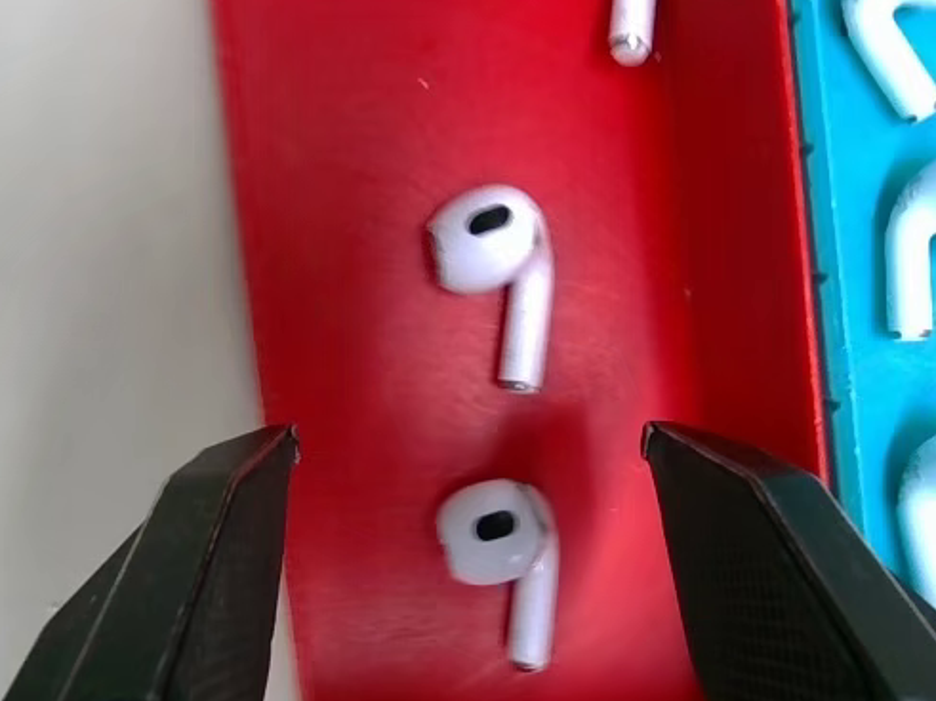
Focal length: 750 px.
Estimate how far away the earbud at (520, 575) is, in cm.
12.9
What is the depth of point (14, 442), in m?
0.13
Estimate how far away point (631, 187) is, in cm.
12.9
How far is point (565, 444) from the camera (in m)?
0.13
